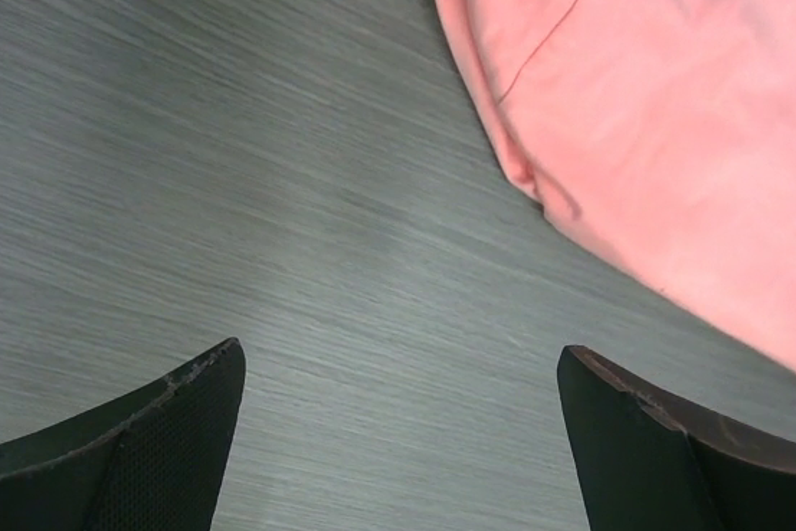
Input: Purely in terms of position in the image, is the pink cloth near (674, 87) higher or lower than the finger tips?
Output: Higher
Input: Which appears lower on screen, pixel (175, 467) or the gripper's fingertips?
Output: Pixel (175, 467)
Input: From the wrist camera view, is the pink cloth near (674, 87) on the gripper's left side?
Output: No
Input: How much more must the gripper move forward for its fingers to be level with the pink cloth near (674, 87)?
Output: Approx. 7.9 inches
